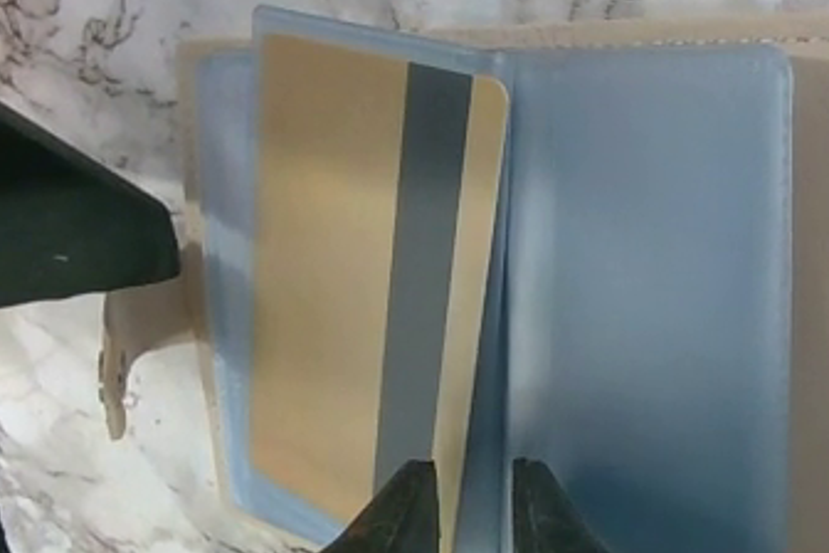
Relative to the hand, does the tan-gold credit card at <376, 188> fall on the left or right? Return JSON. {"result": "left"}
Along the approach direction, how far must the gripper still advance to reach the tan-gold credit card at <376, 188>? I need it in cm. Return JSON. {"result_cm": 4.2}
